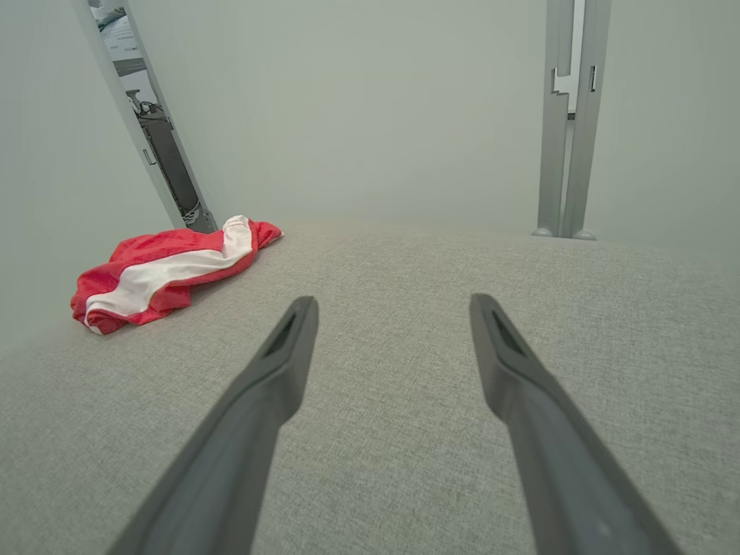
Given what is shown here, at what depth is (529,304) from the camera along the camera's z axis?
11.55 inches

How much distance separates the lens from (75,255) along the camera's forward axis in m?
0.790

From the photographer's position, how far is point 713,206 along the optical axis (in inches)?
21.16

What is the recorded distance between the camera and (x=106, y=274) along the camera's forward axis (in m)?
0.387

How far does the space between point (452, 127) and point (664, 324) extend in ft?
1.740

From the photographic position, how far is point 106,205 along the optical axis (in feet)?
2.685

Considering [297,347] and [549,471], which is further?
[297,347]

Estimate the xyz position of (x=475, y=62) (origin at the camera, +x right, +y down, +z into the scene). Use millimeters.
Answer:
(172, -351, 612)

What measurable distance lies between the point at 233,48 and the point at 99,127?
1.078 ft

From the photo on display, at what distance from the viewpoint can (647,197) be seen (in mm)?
579

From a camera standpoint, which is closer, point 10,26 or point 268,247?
point 268,247

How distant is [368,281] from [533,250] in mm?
164

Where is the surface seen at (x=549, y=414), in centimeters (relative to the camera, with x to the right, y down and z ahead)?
(3.3, 2.5, 6.9)

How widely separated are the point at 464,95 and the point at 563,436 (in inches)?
26.99

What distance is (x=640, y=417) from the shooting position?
0.646 ft

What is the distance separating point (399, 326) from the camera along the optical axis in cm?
29.9

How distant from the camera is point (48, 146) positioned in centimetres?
72.0

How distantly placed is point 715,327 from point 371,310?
0.244 m

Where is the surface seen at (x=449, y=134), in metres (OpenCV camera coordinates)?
(0.145, -0.263, 0.693)

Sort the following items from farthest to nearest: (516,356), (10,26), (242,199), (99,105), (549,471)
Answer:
(242,199), (99,105), (10,26), (516,356), (549,471)

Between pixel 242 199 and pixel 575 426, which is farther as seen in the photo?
pixel 242 199

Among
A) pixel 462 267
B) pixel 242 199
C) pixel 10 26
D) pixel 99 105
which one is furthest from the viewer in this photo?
pixel 242 199

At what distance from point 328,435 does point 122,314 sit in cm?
27.0
